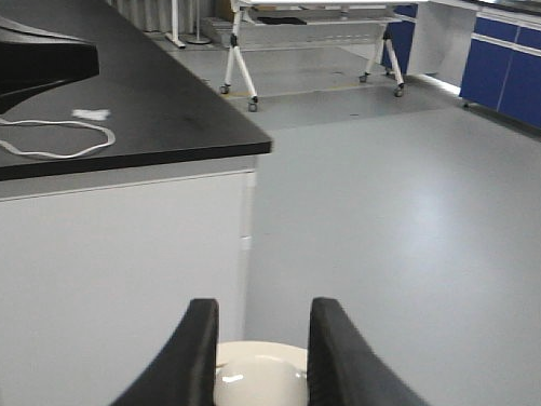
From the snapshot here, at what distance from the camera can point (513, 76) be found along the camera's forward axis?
140.08 inches

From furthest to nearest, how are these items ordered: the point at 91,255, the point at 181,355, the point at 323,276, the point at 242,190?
the point at 323,276
the point at 242,190
the point at 91,255
the point at 181,355

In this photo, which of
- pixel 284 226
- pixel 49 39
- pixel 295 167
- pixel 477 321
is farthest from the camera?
pixel 295 167

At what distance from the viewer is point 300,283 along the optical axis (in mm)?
1926

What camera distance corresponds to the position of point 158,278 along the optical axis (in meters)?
1.02

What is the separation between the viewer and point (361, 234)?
7.452 ft

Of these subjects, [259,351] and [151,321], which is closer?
[259,351]

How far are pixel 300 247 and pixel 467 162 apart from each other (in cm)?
143.0

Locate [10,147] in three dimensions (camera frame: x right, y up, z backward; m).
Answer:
(-0.430, 0.092, -0.884)

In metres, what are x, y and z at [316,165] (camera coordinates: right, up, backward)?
(0.254, 0.204, -2.915)

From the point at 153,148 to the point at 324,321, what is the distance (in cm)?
85.4

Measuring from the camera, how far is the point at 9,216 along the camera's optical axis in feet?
2.81

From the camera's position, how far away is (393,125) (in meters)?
3.61

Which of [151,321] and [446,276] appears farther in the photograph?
[446,276]

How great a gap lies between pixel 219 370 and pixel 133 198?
2.815 ft

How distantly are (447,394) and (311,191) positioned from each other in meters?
1.31

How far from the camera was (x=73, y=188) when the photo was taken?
0.88m

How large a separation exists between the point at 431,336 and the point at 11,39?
1624 millimetres

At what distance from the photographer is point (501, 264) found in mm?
2124

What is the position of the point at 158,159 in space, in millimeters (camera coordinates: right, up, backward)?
(-192, 75, -913)

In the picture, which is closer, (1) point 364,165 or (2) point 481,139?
(1) point 364,165

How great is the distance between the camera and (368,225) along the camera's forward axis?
235.3 cm

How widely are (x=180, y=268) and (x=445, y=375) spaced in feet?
3.07
